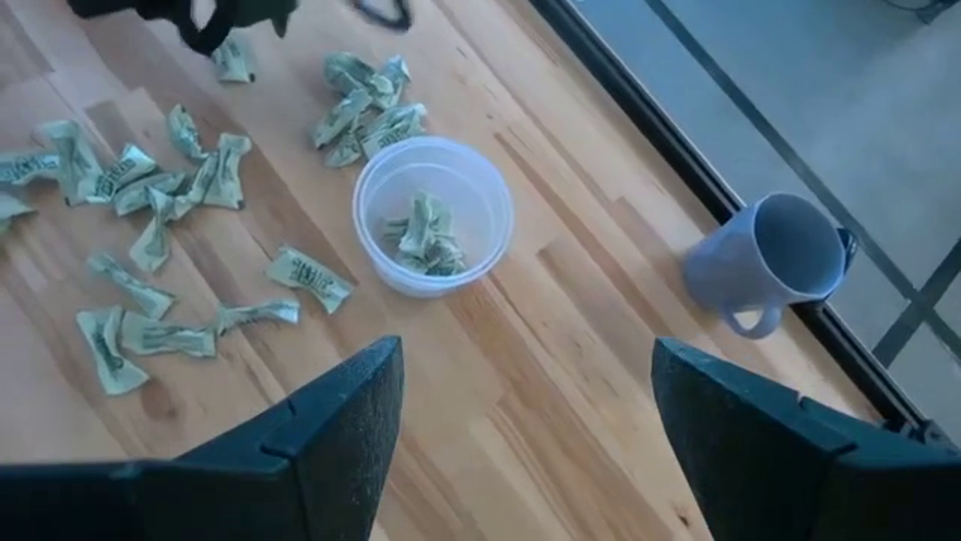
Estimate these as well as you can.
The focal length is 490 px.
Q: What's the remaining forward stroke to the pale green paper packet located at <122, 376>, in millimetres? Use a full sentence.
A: Projected onto the approach axis, the distance from the fingertips to the pale green paper packet located at <122, 376> comes to 178 mm.
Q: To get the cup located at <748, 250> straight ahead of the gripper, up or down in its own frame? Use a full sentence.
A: In the gripper's frame, pointing straight at the cup located at <748, 250> requires the gripper to move down.
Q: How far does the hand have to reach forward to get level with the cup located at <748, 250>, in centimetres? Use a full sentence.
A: Moving straight along its axis, the tool tip reaches the level of the cup located at <748, 250> after 25.7 cm.
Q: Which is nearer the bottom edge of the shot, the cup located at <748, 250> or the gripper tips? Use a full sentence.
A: The gripper tips are closer to the bottom edge than the cup located at <748, 250>.
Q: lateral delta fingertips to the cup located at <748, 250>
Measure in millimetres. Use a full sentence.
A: The TCP must translate sideways to align with the cup located at <748, 250>, by 186 mm right.
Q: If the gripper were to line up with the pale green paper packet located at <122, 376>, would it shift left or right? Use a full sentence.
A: In the photo, the pale green paper packet located at <122, 376> is found to the left of the gripper.
